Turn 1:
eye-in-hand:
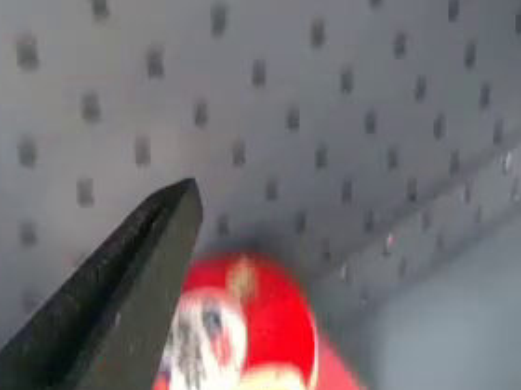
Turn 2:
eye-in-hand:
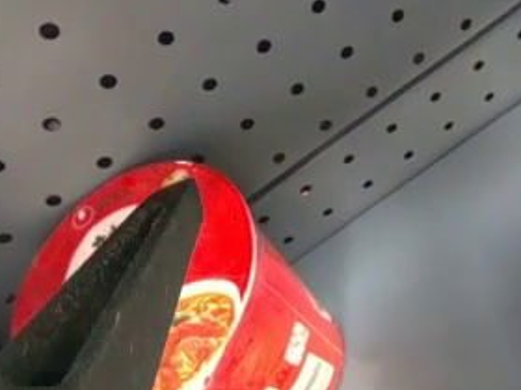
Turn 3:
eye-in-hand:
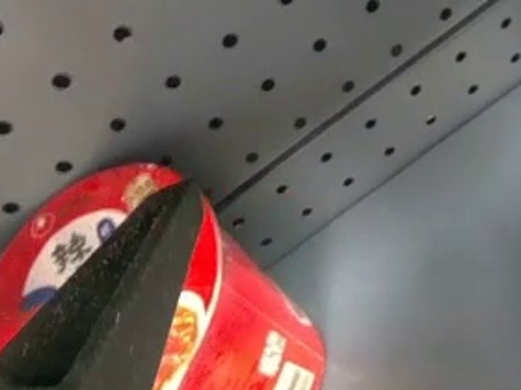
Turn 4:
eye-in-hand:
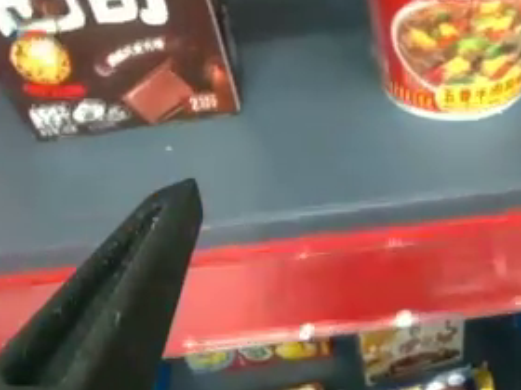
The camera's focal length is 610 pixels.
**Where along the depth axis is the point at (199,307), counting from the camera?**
22.1 cm

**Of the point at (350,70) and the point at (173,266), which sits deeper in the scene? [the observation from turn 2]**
the point at (350,70)

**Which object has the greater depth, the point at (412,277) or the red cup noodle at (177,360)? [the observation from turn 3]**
the point at (412,277)

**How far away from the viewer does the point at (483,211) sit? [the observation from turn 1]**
31.3 cm

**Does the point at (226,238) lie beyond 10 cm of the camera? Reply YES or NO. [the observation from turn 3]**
YES

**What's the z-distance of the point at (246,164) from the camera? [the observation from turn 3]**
27.1 cm

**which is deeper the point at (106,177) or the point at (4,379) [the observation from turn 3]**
the point at (106,177)

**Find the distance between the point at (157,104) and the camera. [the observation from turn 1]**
21.8 cm

